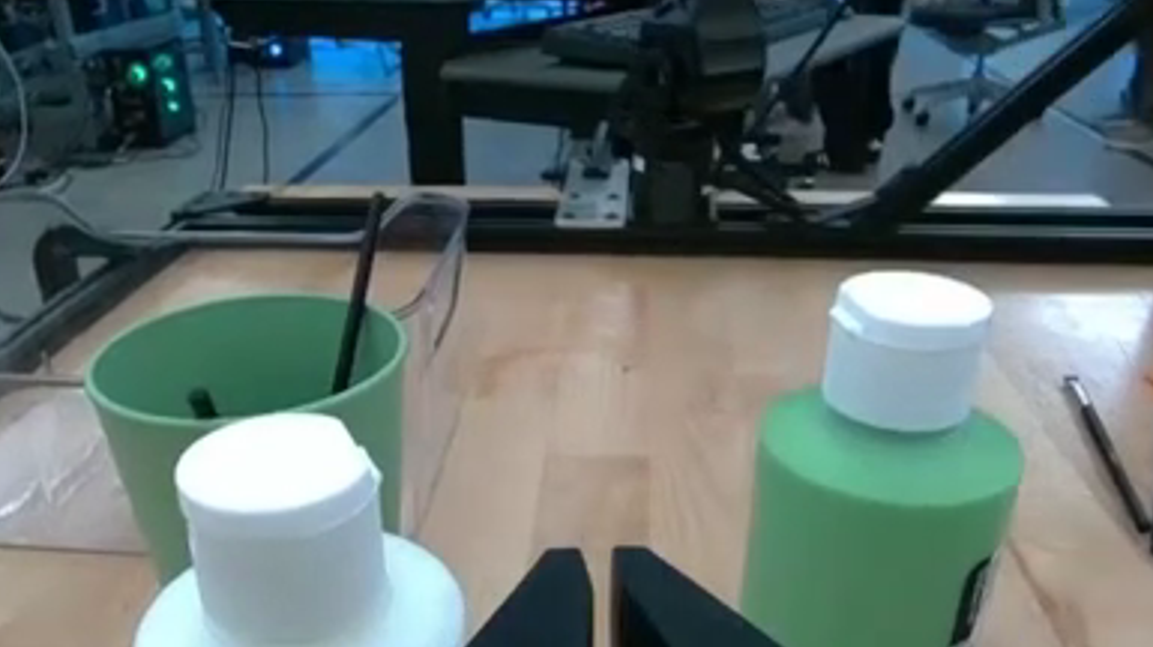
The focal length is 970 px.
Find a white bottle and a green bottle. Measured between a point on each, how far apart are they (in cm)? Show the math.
White bottle: at (300, 636), depth ≈ 13.4 cm
Green bottle: at (887, 462), depth ≈ 17.7 cm
Gap in the image plane ≈ 10.1 cm
Depth gap = 17.7 − 13.4 = 4.3 cm
Distance = √(gap in the image plane² + depth gap²) = √(10.1² + 4.3²) = 11.0 cm
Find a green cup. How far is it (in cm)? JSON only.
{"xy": [247, 345], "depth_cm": 29.9}
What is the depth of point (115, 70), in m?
4.07
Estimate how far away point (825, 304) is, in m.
0.60
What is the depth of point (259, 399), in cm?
30.2
